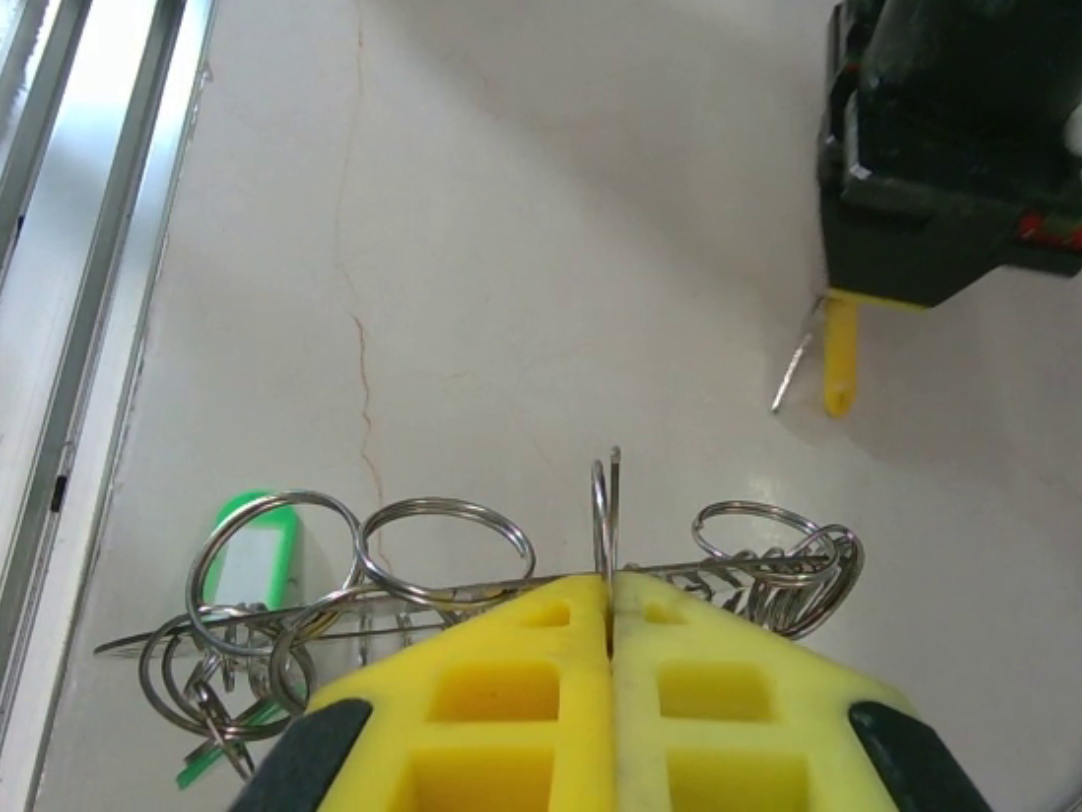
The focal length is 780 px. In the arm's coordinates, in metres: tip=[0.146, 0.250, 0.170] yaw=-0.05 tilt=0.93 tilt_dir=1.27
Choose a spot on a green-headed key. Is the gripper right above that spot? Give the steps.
Green-headed key: at (251, 556)
Going straight down, the gripper lands at: (438, 656)
Offset right in the picture ≈ -0.057 m
Offset up in the picture ≈ 0.025 m
Picture right, in the arm's axes = (cos(yaw), sin(yaw)) = (cos(-0.05), sin(-0.05)) = (0.999, -0.050)
Picture up, in the arm's axes = (-sin(yaw), cos(yaw)) = (0.050, 0.999)
Move = offset right × picture right + offset up × picture up = -0.057 × (0.999, -0.050) + 0.025 × (0.050, 0.999) = (-0.056, 0.028) m
Goal = tip + move = (0.146, 0.250) + (-0.056, 0.028) = (0.090, 0.278) m
Length of the move = √((-0.056)² + 0.028²) = 0.063 m
Lined up (within 0.02 m)? 0.063 ≥ 0.02, so no
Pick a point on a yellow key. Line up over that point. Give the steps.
Yellow key: at (838, 361)
Going straight down, the gripper lands at: (438, 656)
Offset right in the picture ≈ 0.139 m
Offset up in the picture ≈ 0.107 m
Picture right, in the arm's axes = (cos(yaw), sin(yaw)) = (cos(-0.05), sin(-0.05)) = (0.999, -0.050)
Picture up, in the arm's axes = (-sin(yaw), cos(yaw)) = (0.050, 0.999)
Move = offset right × picture right + offset up × picture up = 0.139 × (0.999, -0.050) + 0.107 × (0.050, 0.999) = (0.144, 0.100) m
Goal = tip + move = (0.146, 0.250) + (0.144, 0.100) = (0.290, 0.350) m
Length of the move = √(0.144² + 0.100²) = 0.175 m
Lined up already (within 0.02 m)? 0.175 ≥ 0.02, so no
